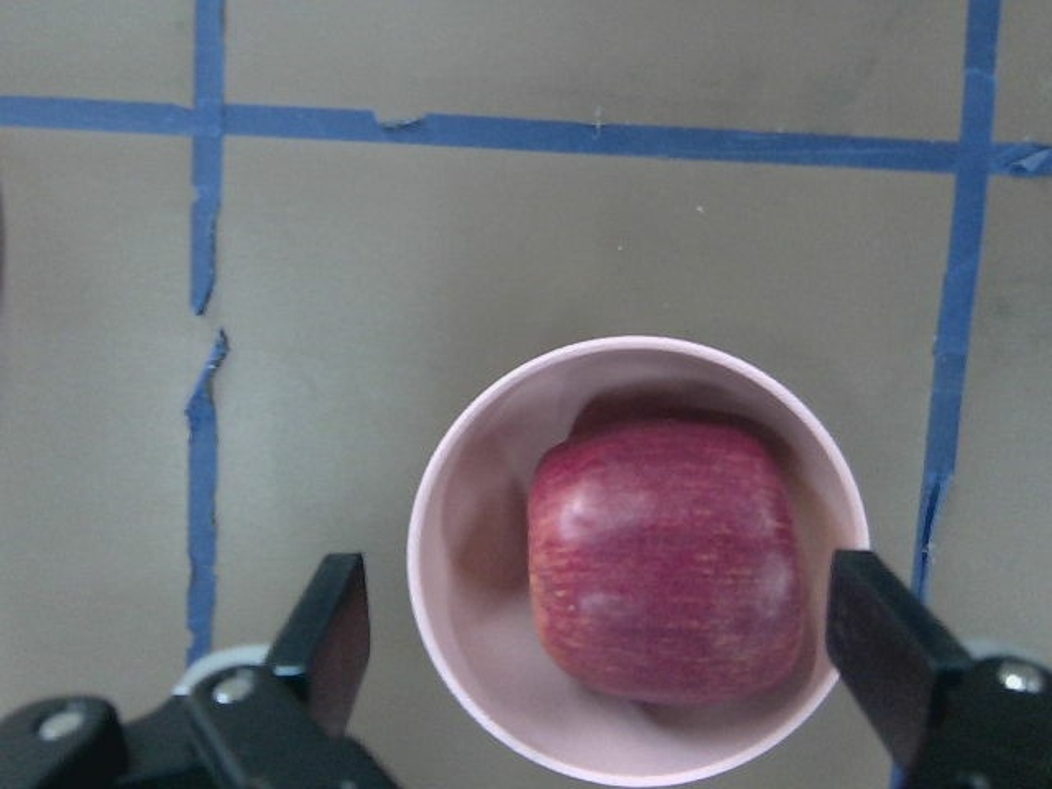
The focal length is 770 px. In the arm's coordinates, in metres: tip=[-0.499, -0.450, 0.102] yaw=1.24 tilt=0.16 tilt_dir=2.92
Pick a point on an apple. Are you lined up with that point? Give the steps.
Apple: at (669, 595)
Where the gripper would land: (591, 543)
Error right in the image ≈ 0.019 m
Error up in the image ≈ -0.012 m
Image right, in the arm's axes = (cos(yaw), sin(yaw)) = (cos(1.24), sin(1.24)) = (0.325, 0.946)
Image up, in the arm's axes = (-sin(yaw), cos(yaw)) = (-0.946, 0.325)
Move = error right · image right + error up · image up = 0.019 · (0.325, 0.946) + (-0.012) · (-0.946, 0.325) = (0.018, 0.014) m
New position = tip + move = (-0.499, -0.450) + (0.018, 0.014) = (-0.481, -0.436) m
Distance to move = √(0.018² + 0.014²) = 0.023 m
Lined up (within 0.02 m)? 0.023 ≥ 0.02, so no
